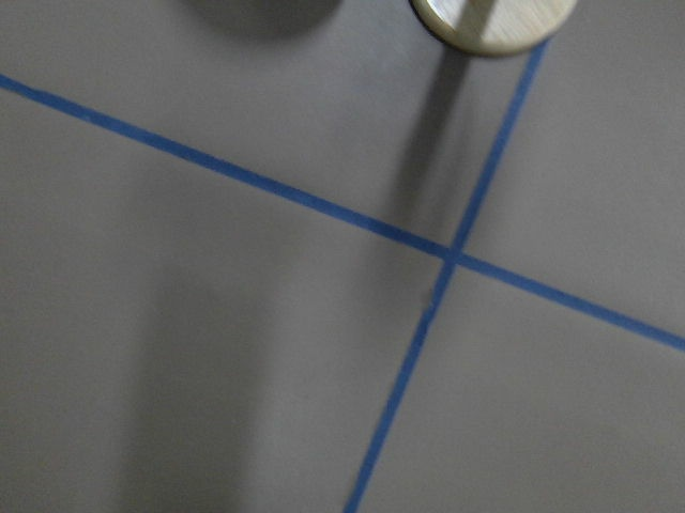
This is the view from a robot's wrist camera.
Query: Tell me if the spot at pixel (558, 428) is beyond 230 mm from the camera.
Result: yes
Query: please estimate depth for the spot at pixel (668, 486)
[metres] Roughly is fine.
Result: It's about 0.38 m away.
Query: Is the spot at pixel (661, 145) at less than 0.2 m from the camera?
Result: no
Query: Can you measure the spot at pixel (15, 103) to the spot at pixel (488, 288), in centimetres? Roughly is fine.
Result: They're about 37 cm apart.
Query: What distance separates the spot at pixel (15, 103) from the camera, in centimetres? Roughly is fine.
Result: 35 cm or so.
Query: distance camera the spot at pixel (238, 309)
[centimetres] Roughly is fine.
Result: Roughly 36 cm from the viewpoint.
